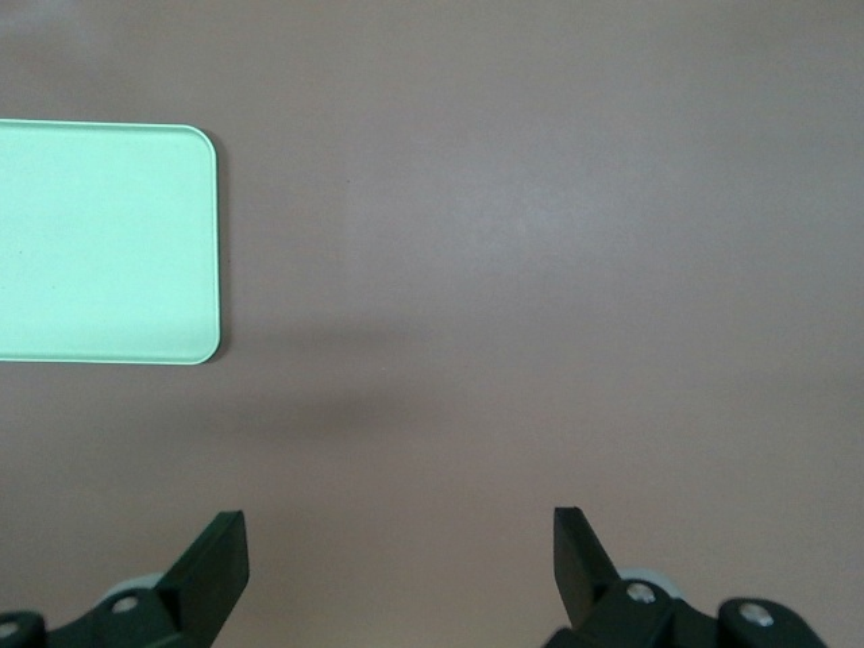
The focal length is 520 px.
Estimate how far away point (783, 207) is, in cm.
59.3
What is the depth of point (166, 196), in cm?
57.9
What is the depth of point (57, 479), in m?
0.620
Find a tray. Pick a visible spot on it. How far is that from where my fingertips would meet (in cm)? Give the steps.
Where the fingertips would meet: at (400, 516), depth: about 16.4 cm
Tray: at (110, 246), depth: about 58.4 cm
Forward = object depth - fingertip depth = 58.4 - 16.4 = 42.0 cm
Right of the fingertips: about -35.6 cm
Down from the fingertips: about -15.0 cm
Straight-line distance = sqrt(forward^2 + right^2 + down^2) = sqrt(42.0^2 + (-35.6)^2 + (-15.0)^2) = 57.1 cm
